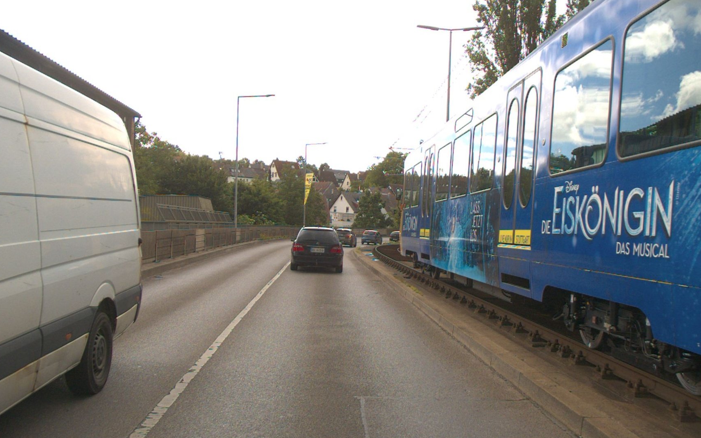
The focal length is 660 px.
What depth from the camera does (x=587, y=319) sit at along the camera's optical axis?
23.3 feet

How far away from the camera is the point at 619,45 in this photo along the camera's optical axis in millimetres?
7105

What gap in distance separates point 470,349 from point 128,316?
4.24 metres

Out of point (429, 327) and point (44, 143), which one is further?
point (429, 327)

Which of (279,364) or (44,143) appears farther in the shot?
(279,364)

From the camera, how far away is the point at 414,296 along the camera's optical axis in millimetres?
13849

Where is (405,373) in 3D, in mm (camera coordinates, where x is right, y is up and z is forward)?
(582, -1551, 6963)

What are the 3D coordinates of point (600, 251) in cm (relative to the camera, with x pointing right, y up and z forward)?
(225, -28, 598)

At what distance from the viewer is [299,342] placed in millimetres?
8615

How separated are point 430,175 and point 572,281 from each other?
9.35m

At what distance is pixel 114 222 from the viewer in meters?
6.20

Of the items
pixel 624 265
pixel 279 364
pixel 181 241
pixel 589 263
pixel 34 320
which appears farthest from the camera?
pixel 181 241

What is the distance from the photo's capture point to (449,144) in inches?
536

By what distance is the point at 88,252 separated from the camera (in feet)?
17.6

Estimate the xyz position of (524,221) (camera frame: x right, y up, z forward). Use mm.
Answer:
(2165, -25, 8269)

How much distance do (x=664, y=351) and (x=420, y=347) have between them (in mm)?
3606

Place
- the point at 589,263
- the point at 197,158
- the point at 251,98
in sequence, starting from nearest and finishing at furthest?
the point at 589,263 < the point at 251,98 < the point at 197,158

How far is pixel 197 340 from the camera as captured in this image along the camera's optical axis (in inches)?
341

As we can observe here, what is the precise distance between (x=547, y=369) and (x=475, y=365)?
3.83 ft

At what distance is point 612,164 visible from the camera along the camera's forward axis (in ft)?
19.2

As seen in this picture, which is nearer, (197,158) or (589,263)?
(589,263)

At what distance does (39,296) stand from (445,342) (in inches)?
225

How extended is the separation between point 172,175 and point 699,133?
69.6 meters
